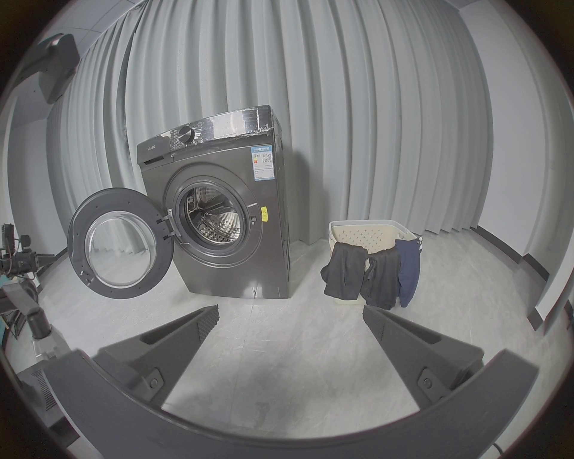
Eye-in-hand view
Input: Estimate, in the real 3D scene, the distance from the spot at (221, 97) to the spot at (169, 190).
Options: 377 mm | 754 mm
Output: 754 mm
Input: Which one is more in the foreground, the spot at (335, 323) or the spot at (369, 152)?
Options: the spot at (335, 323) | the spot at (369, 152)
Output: the spot at (335, 323)
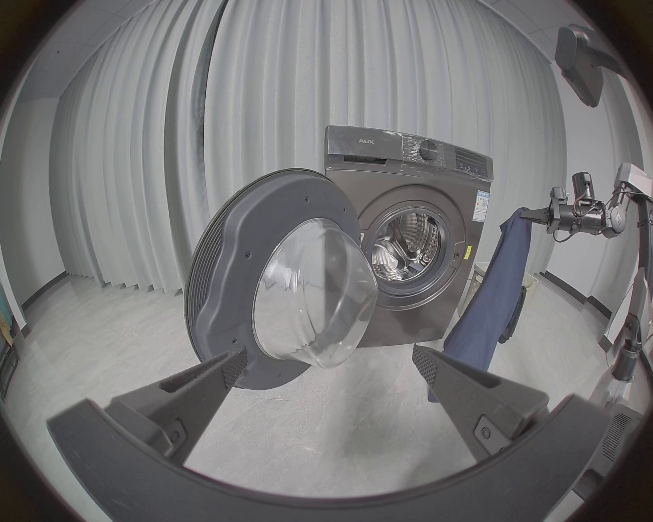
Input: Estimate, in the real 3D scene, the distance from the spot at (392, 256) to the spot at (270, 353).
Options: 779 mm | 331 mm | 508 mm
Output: 779 mm
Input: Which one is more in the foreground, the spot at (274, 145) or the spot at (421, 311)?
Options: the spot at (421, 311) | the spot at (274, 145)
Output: the spot at (421, 311)
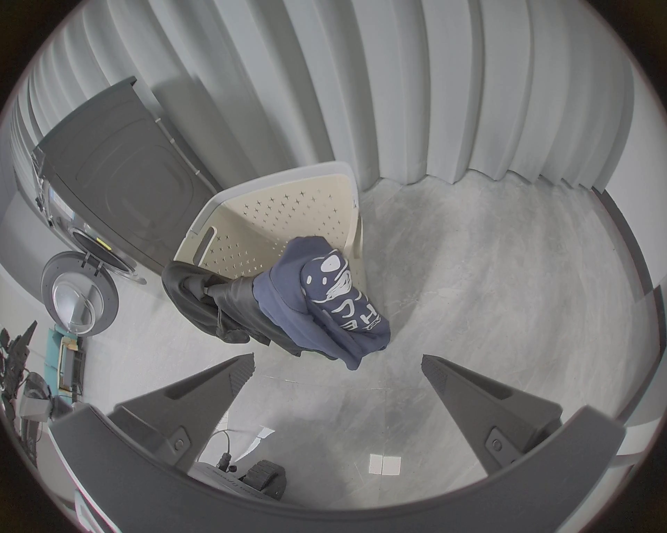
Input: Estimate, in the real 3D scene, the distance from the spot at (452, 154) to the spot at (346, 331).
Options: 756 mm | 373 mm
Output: 756 mm
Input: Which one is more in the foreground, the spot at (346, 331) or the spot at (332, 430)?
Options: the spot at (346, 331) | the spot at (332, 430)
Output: the spot at (346, 331)
